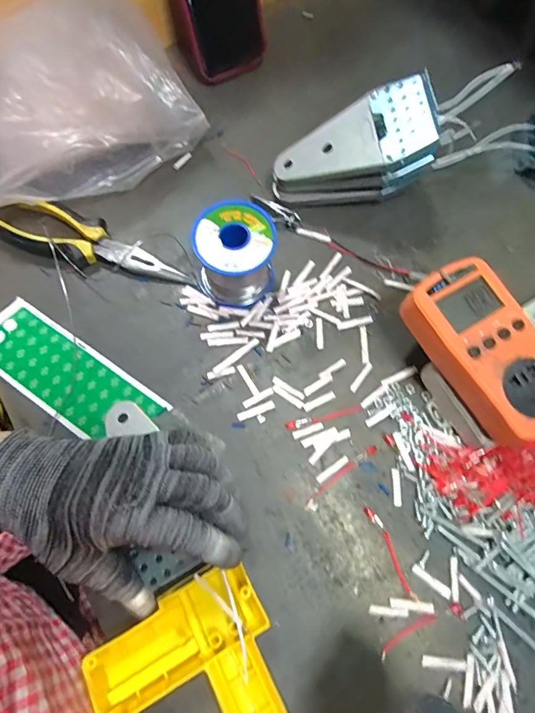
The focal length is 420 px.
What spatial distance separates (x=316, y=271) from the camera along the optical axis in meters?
0.385

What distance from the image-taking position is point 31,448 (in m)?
0.270

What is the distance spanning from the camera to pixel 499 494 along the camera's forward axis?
12.36 inches

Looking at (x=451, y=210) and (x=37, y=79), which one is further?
(x=451, y=210)

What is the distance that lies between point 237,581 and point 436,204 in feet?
1.247

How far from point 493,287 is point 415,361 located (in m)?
0.085

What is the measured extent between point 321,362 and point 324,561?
0.503 feet

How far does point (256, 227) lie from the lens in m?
0.328

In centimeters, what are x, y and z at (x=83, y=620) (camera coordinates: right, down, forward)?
(-15.1, 21.7, 34.3)

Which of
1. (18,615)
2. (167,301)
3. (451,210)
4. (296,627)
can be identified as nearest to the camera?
(18,615)

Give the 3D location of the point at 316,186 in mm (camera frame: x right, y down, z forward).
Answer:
(45, -155, 381)

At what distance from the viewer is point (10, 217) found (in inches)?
14.99

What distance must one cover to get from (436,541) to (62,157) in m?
0.425

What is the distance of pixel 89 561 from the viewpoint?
25.2 cm

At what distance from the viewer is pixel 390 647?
29.2 centimetres

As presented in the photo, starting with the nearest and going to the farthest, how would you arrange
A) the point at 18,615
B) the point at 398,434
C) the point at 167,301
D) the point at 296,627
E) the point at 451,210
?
the point at 18,615 < the point at 296,627 < the point at 398,434 < the point at 167,301 < the point at 451,210

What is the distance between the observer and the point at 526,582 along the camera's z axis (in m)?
0.305

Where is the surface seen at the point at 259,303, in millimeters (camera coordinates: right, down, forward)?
(-7, -47, 372)

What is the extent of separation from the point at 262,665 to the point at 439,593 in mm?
136

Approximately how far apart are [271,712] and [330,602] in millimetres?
75

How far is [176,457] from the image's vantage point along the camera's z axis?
275mm

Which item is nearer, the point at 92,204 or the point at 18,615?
the point at 18,615

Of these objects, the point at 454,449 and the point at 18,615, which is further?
the point at 454,449
